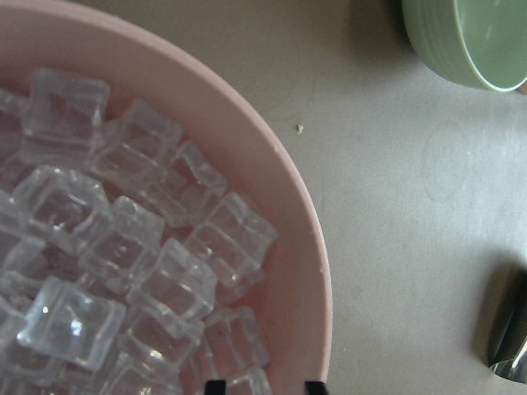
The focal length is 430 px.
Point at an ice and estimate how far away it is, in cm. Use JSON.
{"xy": [74, 325], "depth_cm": 13.7}
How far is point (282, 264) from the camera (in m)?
0.157
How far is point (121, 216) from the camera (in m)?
0.147
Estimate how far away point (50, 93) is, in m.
0.130
